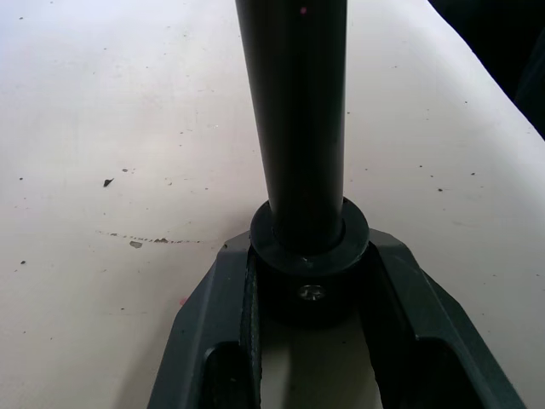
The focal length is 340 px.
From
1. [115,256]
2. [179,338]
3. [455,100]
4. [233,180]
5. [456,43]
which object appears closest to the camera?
[179,338]

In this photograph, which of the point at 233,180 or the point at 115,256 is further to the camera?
the point at 233,180

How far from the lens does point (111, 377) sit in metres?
0.083

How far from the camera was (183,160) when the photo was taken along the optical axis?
0.455 feet

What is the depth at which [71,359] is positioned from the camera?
86mm

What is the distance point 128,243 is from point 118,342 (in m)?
0.034

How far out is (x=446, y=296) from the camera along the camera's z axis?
65 mm

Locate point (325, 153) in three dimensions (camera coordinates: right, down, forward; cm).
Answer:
(1.0, -1.0, 6.2)

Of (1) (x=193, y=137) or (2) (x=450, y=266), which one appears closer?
(2) (x=450, y=266)

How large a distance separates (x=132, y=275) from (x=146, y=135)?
75 millimetres

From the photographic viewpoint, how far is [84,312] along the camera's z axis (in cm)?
9.5

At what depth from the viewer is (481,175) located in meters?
0.129

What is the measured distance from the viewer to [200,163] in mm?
137

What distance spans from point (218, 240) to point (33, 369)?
59 mm

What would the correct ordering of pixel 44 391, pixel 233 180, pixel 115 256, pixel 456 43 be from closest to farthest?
1. pixel 44 391
2. pixel 115 256
3. pixel 233 180
4. pixel 456 43

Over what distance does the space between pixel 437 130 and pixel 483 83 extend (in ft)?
0.177

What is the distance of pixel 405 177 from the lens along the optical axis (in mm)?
129

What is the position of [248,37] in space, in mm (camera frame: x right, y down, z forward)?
(-4, -28, 55)

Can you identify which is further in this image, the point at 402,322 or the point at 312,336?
the point at 312,336

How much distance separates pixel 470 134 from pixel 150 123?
0.482 feet

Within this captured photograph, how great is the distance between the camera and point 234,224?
0.114m

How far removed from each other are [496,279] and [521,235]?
2.3 centimetres

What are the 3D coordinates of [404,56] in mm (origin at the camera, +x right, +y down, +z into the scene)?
(78, -89, 199)
